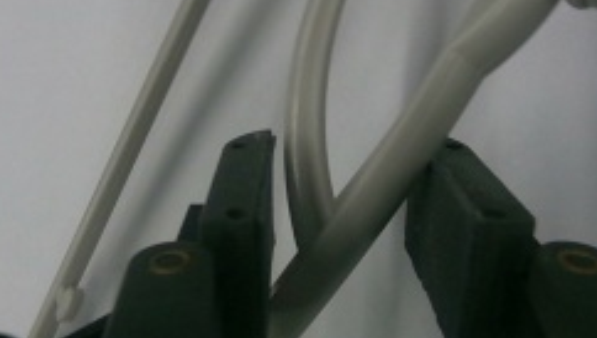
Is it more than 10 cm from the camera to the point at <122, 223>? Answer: Yes
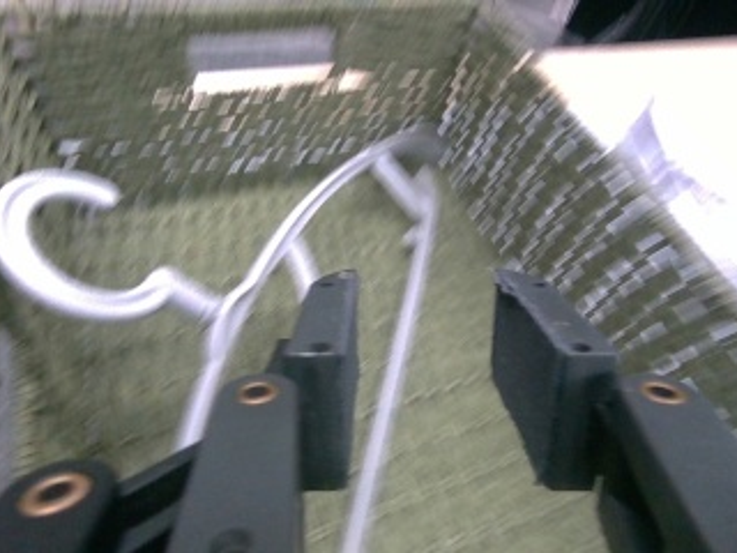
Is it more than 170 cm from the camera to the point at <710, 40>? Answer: No
